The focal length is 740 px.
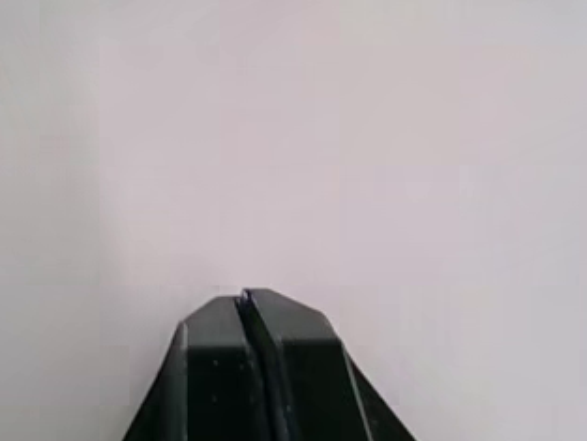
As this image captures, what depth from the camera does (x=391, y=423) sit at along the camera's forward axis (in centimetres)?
7.0

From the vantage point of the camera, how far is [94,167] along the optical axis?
120 mm

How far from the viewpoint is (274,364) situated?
0.070m

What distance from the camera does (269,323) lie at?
3.03 inches

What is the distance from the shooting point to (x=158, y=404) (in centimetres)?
6.8

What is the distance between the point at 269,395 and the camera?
68mm

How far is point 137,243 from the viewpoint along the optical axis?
0.368 feet

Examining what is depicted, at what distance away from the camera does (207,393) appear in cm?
6.7
